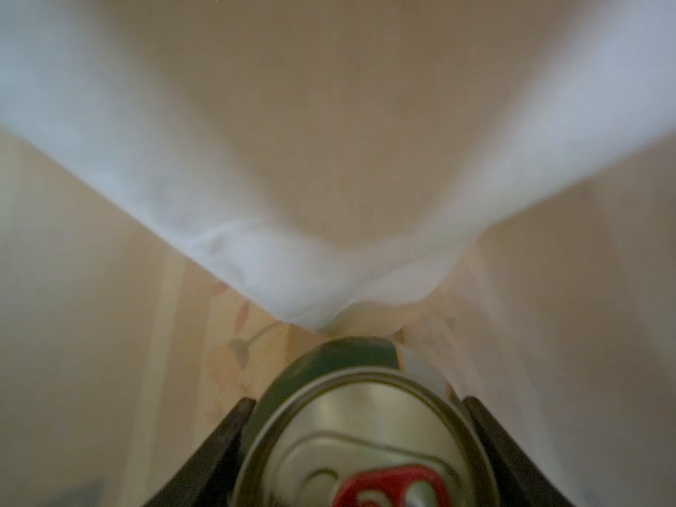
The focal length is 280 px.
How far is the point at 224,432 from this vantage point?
0.067m

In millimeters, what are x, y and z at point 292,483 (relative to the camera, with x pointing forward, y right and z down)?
(59, -9, 44)

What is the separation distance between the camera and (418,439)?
0.058 meters

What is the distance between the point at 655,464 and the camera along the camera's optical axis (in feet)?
0.440

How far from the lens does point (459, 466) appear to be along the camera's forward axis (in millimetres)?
60

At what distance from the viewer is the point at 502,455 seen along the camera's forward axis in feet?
0.193

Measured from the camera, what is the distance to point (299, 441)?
0.059 metres

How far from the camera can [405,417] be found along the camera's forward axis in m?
0.058

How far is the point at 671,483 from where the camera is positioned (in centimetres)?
13.1

